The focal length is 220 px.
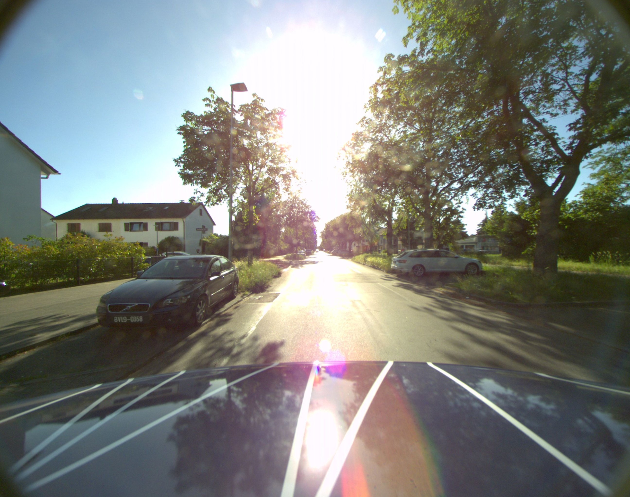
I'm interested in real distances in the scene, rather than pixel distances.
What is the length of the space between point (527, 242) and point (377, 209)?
42.9ft

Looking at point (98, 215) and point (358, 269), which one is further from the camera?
point (98, 215)

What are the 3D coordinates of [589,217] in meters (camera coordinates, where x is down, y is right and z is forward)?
(-1.93, 15.89, 12.89)

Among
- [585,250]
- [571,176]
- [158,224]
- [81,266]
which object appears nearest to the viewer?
[571,176]

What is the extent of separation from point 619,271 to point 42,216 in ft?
103

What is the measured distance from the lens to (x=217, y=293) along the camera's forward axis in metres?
5.64

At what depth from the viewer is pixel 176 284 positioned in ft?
16.1

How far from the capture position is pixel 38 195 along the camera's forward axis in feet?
42.8

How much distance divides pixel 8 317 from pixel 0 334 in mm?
1516

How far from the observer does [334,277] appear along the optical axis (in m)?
13.0

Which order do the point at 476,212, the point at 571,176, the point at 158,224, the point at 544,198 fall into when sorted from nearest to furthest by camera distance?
the point at 571,176
the point at 544,198
the point at 476,212
the point at 158,224

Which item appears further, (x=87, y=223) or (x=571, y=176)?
(x=87, y=223)

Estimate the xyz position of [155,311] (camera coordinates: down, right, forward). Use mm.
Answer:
(1072, -2826, 3891)

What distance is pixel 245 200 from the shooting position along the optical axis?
12737mm

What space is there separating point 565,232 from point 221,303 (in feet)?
69.4

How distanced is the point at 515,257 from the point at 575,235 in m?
4.96

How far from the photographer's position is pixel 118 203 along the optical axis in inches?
1376

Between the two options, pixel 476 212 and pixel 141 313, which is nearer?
pixel 141 313

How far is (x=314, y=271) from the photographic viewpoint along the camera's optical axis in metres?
15.9

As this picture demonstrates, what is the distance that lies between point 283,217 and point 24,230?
99.8 ft

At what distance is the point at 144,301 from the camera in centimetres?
403

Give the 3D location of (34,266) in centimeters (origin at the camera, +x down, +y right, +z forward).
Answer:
(55, -975, 765)

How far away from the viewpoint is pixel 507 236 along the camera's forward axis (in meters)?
19.7
